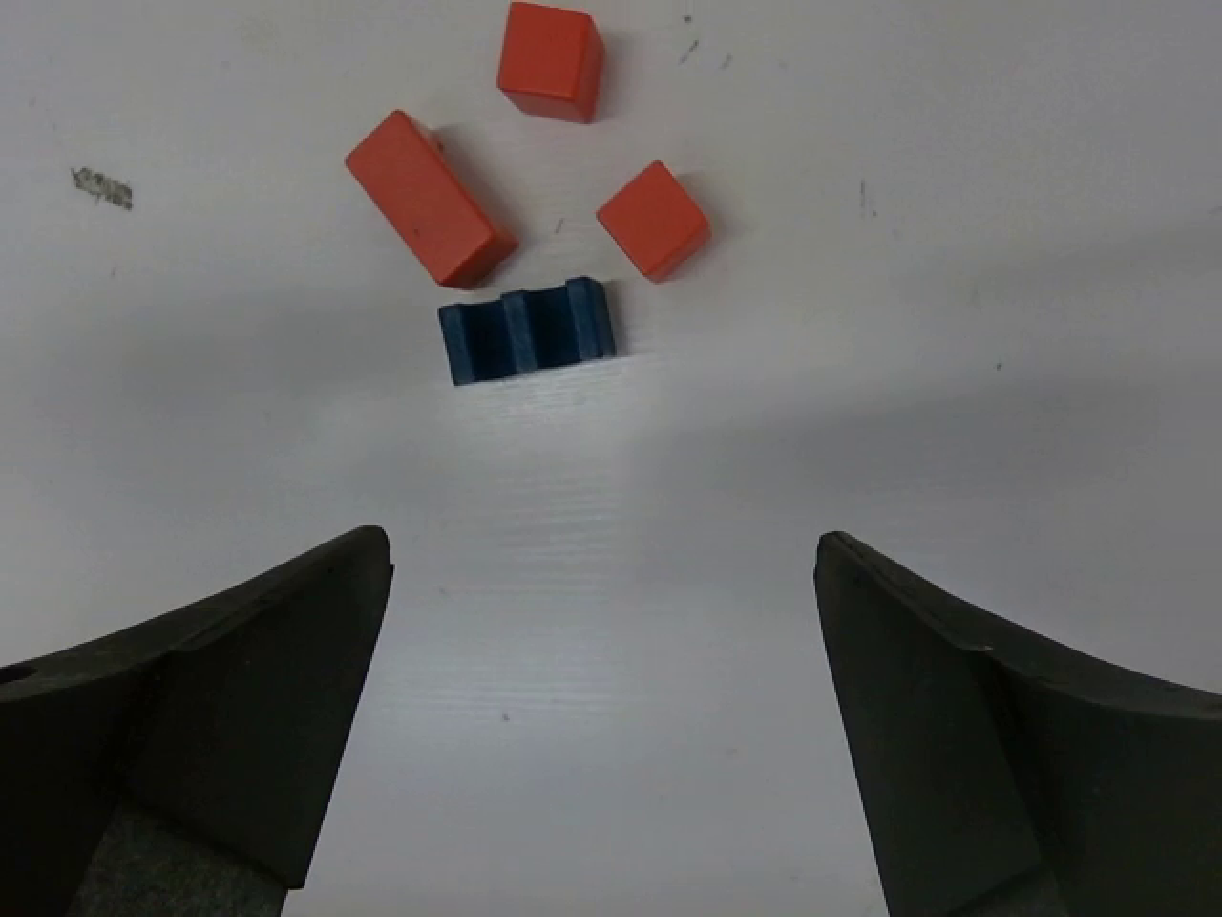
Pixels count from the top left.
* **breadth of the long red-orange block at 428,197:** 3 cm
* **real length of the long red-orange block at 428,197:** 7 cm
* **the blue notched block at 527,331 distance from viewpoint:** 27 cm
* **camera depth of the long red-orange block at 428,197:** 27 cm
